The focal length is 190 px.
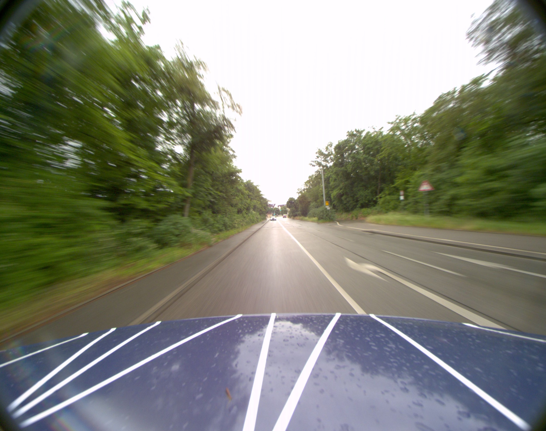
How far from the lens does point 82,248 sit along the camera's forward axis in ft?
17.1

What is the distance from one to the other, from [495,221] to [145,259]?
16.7 m

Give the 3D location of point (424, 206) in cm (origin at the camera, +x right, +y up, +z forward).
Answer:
(1264, 94, 1606)

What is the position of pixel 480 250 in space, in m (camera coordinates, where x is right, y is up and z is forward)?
(7.32, -1.17, 6.80)

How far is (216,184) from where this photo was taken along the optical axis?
58.2 ft

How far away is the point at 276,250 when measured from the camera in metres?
9.28

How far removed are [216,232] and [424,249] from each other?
1410cm

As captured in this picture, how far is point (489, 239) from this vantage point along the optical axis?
8.15 metres

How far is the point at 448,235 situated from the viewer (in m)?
9.95

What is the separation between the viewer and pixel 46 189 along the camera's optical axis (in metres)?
4.80

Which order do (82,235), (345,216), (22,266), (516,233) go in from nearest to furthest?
(22,266) → (82,235) → (516,233) → (345,216)

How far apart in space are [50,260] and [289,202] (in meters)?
69.0

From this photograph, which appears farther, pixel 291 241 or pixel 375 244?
pixel 291 241

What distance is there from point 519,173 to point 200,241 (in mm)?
15200

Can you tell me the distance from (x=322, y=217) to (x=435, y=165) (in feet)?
53.5

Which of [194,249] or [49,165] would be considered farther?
[194,249]

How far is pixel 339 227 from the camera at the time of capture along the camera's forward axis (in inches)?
823

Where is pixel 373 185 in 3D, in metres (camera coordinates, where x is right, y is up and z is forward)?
(17.75, 5.74, 34.10)

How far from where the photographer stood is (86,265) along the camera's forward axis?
17.9 ft

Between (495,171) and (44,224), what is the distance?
19135 mm

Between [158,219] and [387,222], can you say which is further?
[387,222]

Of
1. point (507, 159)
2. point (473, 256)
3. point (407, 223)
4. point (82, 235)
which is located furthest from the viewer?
point (407, 223)

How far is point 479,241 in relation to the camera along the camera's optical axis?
8.04 metres
